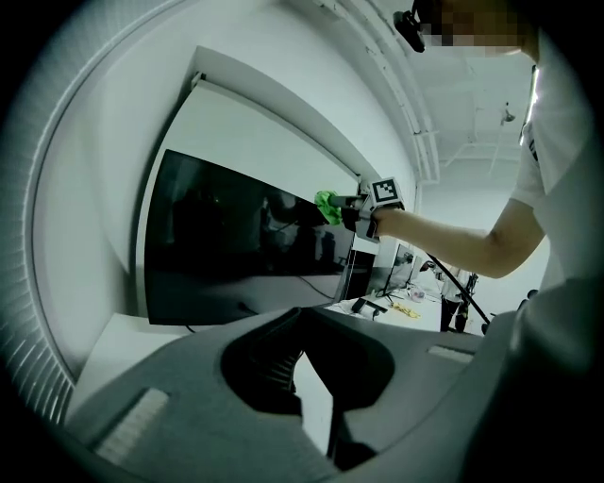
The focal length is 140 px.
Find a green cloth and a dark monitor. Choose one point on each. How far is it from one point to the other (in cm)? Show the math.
Green cloth: at (332, 213), depth ~ 41.6 cm
Dark monitor: at (233, 247), depth ~ 29.6 cm
Offset across the image ~ 26.2 cm
Depth offset = 41.6 - 29.6 = 12.0 cm
Total distance = sqrt(offset across the image**2 + depth offset**2) = sqrt(26.2**2 + 12.0**2) = 28.8 cm
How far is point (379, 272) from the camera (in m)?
1.106
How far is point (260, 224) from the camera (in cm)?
32.5
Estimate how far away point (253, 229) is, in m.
0.317
